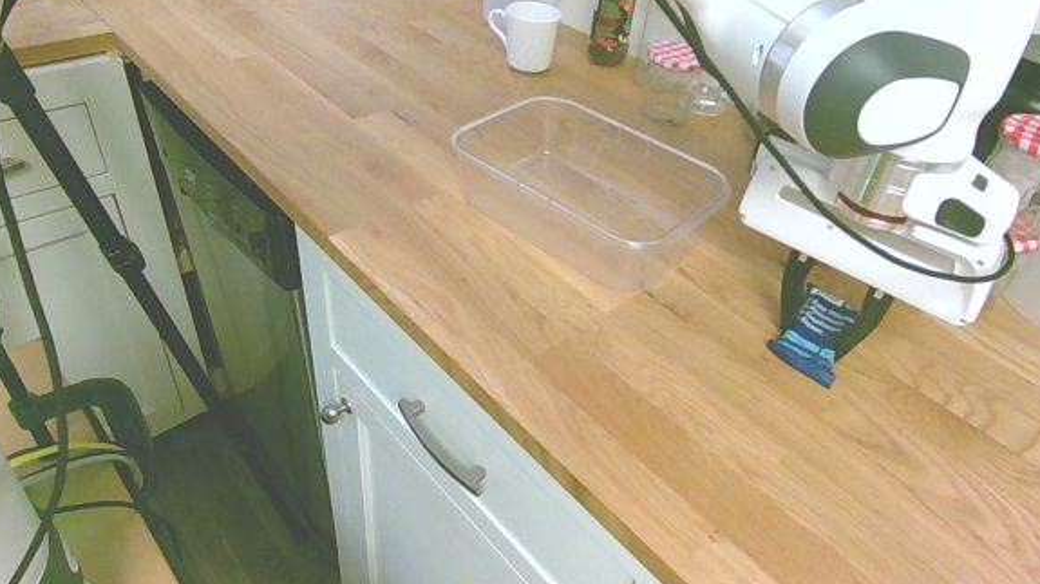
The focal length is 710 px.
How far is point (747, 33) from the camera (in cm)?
46.4
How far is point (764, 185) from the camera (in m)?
0.591
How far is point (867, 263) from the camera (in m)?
0.559
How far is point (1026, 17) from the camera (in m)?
0.425
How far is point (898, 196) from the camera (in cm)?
49.8
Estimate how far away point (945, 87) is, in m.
0.415
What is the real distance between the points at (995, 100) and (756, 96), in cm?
15.2
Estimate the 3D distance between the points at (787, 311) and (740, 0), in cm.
29.2
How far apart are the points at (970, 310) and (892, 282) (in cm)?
5.5
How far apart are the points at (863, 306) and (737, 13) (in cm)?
27.1
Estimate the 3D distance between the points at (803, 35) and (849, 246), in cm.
20.9
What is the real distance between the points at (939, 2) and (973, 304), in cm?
22.7
